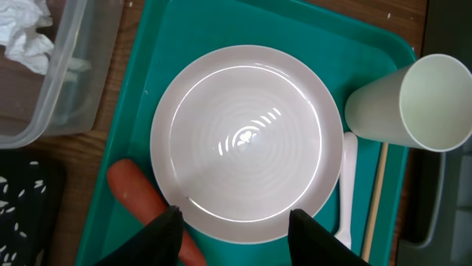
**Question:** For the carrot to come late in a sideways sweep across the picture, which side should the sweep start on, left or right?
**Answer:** right

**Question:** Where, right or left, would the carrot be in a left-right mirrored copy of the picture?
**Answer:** right

